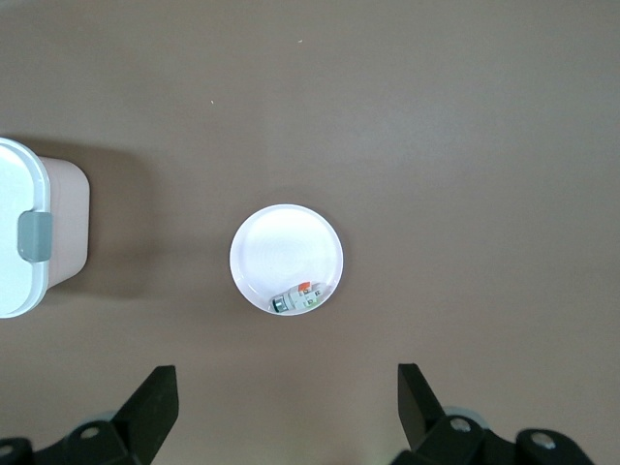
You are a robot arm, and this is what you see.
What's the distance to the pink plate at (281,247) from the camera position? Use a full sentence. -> The estimated depth of the pink plate at (281,247) from the camera is 61.9 cm.
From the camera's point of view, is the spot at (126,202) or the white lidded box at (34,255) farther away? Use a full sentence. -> Given the white lidded box at (34,255) and the spot at (126,202), the farther one from the lens is the spot at (126,202).
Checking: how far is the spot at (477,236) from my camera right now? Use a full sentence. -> The camera is separated from the spot at (477,236) by 61.1 cm.
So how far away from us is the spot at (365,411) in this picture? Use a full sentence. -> From the viewpoint of this photo, the spot at (365,411) is 66.0 cm away.
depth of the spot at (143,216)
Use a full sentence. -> The z-distance from the camera to the spot at (143,216) is 62.6 cm.
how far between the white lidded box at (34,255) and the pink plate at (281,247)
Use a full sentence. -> The vector from the white lidded box at (34,255) to the pink plate at (281,247) has a length of 33.7 cm.
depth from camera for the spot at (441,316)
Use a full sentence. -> From the viewpoint of this photo, the spot at (441,316) is 63.1 cm away.
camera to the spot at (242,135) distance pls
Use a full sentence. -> The spot at (242,135) appears at a camera distance of 60.2 cm.
